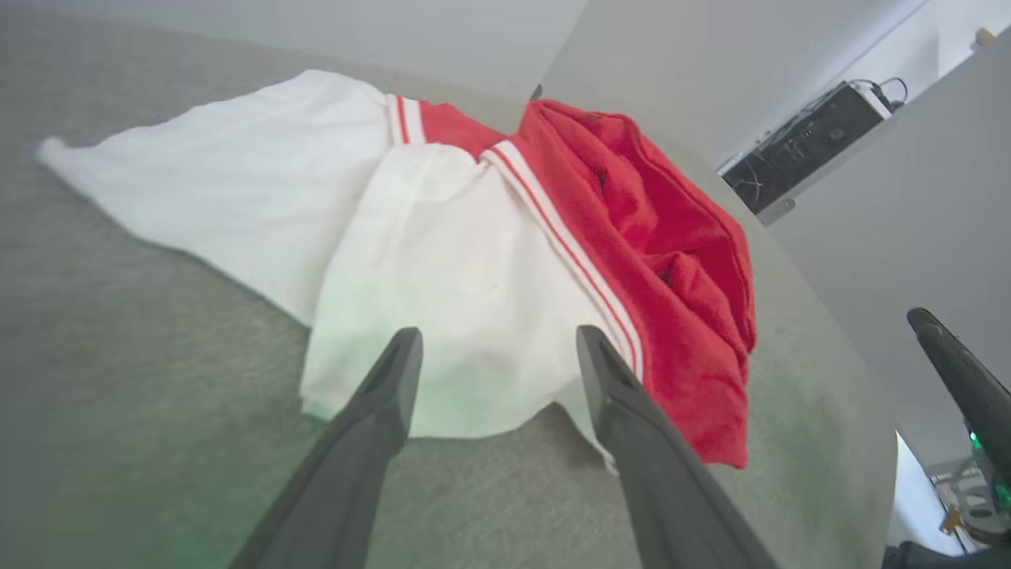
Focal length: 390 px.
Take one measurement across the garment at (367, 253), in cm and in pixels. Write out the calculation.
Actual size ≈ 27.2 cm
Endpoints: (118, 221), (753, 303)
Size in pixels = √((753 - 118)² + (303 - 221)²) = 640 px
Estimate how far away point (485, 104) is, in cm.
29.9
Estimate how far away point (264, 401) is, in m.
0.110
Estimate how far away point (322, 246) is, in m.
0.141
